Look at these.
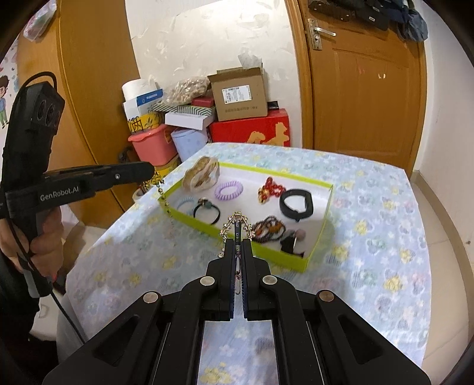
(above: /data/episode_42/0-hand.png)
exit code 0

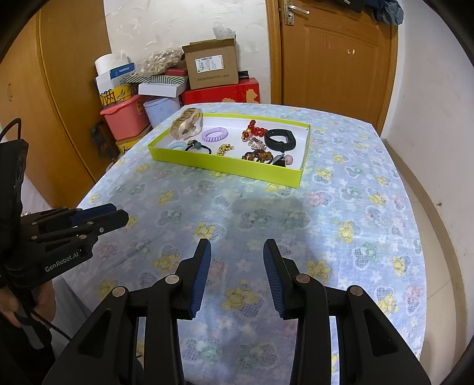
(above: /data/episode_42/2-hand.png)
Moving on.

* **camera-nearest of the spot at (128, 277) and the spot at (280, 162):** spot at (128, 277)
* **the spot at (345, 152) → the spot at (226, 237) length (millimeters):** 277
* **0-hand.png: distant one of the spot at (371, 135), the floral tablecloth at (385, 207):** spot at (371, 135)
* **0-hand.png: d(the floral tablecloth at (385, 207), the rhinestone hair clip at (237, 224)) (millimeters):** 288
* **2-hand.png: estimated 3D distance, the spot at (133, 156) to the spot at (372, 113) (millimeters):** 1449
